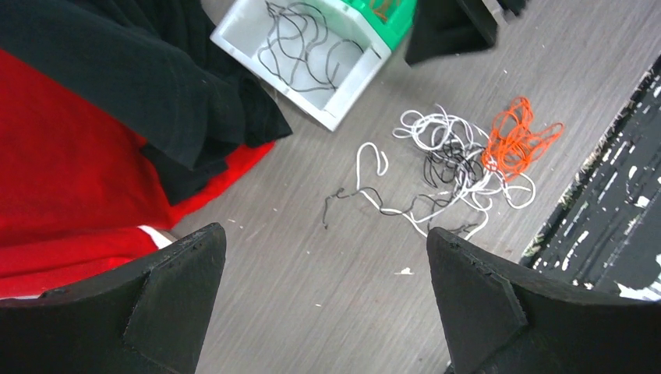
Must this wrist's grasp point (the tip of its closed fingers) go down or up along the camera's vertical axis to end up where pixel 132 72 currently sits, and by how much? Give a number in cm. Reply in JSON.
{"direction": "up", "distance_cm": 7.8}

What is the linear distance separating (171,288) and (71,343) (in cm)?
3.7

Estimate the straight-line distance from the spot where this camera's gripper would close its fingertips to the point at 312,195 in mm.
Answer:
300

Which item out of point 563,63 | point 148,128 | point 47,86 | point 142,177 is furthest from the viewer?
point 142,177

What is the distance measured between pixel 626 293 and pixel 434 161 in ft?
0.80

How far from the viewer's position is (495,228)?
394 mm

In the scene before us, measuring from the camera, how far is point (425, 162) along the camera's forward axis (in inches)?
16.38

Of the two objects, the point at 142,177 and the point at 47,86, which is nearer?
the point at 47,86

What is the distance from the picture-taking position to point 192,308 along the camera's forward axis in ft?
0.37

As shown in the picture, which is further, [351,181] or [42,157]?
[351,181]

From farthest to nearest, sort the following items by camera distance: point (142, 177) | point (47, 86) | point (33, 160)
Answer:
point (142, 177) > point (47, 86) > point (33, 160)

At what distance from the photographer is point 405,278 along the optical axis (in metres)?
0.42

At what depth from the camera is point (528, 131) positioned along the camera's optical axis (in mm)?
391

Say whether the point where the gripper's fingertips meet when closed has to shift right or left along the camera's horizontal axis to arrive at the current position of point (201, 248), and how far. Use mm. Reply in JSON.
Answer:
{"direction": "left", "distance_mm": 44}

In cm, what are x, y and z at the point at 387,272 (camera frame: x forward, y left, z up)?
(42.1, -7.1, -10.4)

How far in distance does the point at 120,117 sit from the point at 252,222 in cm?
29.4

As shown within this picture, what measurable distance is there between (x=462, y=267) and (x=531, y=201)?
0.34 m

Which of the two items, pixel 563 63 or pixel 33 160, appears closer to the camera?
pixel 33 160

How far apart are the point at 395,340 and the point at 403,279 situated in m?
0.08

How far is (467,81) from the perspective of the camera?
0.41 m

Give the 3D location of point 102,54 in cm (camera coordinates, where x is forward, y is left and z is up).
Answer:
(16.3, 11.1, 6.6)

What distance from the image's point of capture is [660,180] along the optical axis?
1.174 feet

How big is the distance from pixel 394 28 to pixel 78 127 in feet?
1.20

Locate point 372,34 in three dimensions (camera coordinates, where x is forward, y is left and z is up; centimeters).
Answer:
(38.4, -4.9, 17.7)

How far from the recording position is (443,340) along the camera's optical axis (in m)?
0.40

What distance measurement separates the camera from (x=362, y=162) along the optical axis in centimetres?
43.6

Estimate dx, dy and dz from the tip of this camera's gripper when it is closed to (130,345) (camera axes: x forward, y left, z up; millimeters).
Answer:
(-71, 44, -19)
